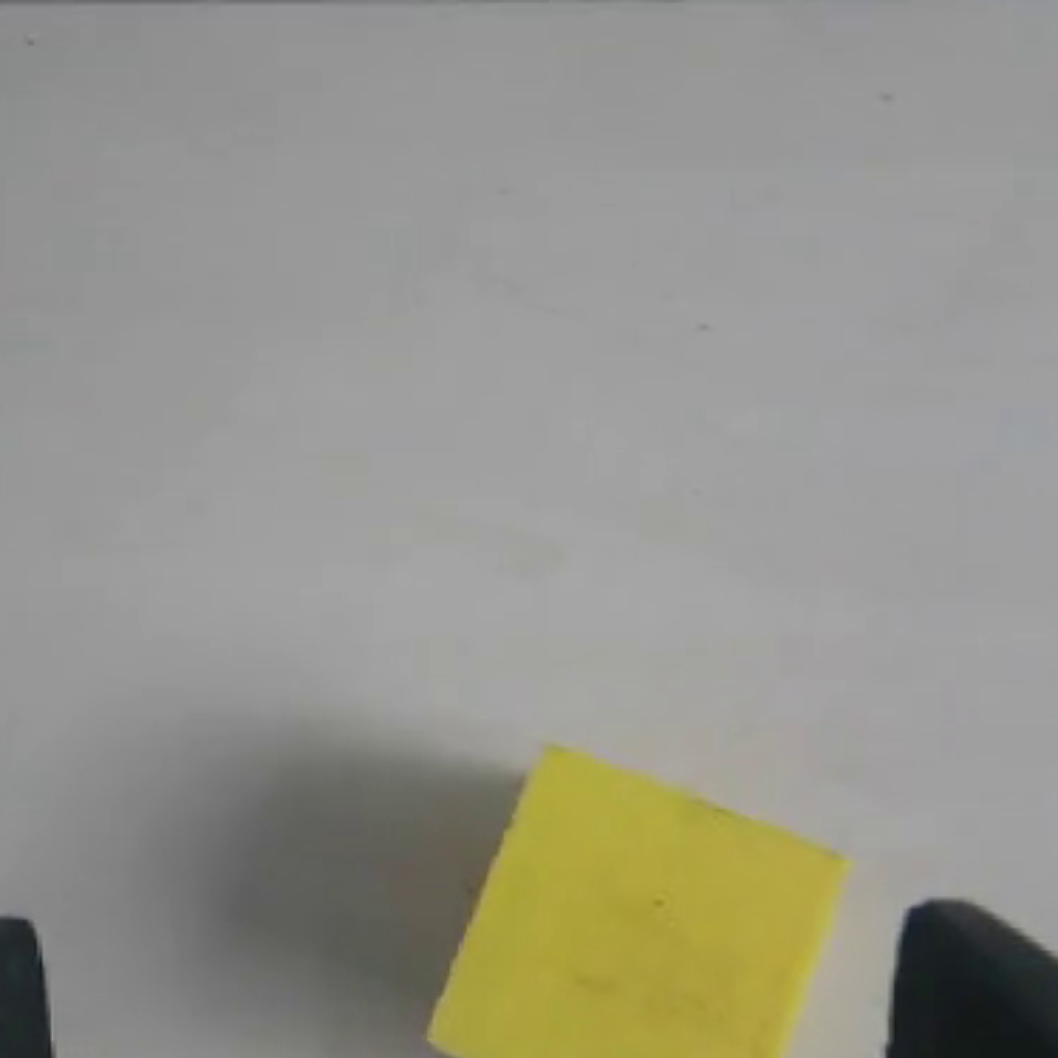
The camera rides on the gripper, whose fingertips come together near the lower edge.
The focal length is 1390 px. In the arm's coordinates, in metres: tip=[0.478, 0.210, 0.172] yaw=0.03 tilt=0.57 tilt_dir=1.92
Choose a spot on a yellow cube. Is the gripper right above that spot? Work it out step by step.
Yellow cube: at (632, 974)
Going straight down, the gripper lands at: (594, 946)
Offset right in the image ≈ 0.007 m
Offset up in the image ≈ -0.004 m
Image right, in the arm's axes = (cos(yaw), sin(yaw)) = (cos(0.03), sin(0.03)) = (1.000, 0.030)
Image up, in the arm's axes = (-sin(yaw), cos(yaw)) = (-0.030, 1.000)
Move = offset right × image right + offset up × image up = 0.007 × (1.000, 0.030) + (-0.004) × (-0.030, 1.000) = (0.007, -0.004) m
Target = tip + move = (0.478, 0.210) + (0.007, -0.004) = (0.485, 0.206) m
Length of the move = √(0.007² + (-0.004)²) = 0.008 m
Lined up (within 0.02 m)? 0.008 < 0.02, so yes
